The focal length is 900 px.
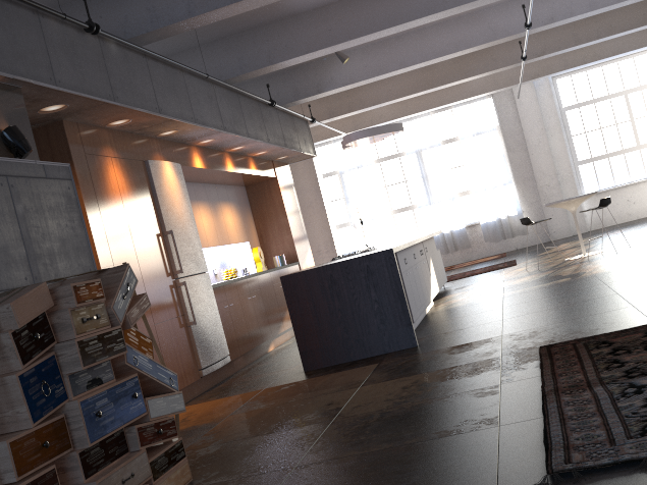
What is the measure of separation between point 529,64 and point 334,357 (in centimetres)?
1199

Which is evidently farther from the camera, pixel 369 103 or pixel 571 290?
pixel 369 103

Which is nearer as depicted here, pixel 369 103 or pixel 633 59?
pixel 369 103

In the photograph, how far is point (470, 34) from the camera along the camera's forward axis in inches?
531

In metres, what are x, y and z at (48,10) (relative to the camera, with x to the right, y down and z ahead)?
(-1.97, -1.66, 6.44)

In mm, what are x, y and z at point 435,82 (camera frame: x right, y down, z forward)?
(2018, -2898, 16470)

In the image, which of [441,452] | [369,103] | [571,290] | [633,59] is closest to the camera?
[441,452]

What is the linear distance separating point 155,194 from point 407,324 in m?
2.85

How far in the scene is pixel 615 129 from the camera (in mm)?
21513

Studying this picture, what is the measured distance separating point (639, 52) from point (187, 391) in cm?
1633

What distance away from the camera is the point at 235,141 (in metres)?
11.3

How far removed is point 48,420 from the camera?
13.2ft

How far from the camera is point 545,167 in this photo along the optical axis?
2146 centimetres

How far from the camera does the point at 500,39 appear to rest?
1342 centimetres

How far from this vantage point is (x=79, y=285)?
4390 mm

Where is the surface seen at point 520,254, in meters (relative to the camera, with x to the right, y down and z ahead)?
(4.20, 0.25, 19.46)

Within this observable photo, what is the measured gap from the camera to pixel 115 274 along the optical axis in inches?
195

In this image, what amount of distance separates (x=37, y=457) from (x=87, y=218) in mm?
3941

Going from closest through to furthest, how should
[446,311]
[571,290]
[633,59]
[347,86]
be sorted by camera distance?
[571,290] < [446,311] < [347,86] < [633,59]

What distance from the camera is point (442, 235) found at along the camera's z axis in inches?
866

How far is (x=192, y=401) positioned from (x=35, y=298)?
15.6 feet

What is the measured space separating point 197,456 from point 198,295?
3.74m

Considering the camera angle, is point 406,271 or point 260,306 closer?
point 406,271
